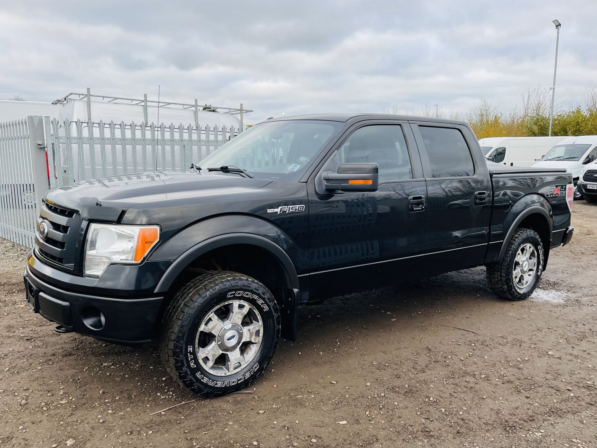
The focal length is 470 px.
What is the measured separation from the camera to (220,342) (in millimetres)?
3062

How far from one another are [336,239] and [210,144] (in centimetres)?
601

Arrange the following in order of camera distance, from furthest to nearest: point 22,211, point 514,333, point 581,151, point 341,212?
point 581,151 → point 22,211 → point 514,333 → point 341,212

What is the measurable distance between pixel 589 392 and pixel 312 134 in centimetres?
273

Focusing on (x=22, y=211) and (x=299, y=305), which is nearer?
(x=299, y=305)

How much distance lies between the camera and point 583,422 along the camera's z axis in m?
2.88

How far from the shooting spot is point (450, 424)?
2.85 m

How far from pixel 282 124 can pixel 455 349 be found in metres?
2.44

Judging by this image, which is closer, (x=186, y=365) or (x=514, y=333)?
(x=186, y=365)

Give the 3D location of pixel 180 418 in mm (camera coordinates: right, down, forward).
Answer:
(-719, 1185, 2879)

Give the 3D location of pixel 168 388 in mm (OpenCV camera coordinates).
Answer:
(-894, 1124, 3236)

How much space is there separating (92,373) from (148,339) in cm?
86

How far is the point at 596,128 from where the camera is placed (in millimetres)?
27391

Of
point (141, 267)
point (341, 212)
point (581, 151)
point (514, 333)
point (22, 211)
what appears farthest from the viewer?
point (581, 151)

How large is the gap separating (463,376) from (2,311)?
4.33 meters

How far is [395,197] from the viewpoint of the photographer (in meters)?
3.85

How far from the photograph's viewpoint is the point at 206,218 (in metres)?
2.99

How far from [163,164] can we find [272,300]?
554 centimetres

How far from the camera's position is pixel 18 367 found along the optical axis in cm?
348

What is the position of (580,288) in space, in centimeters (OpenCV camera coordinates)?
(347, 79, 582)

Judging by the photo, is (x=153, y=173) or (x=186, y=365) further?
(x=153, y=173)

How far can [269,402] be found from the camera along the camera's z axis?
308 cm

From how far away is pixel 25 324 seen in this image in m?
4.33
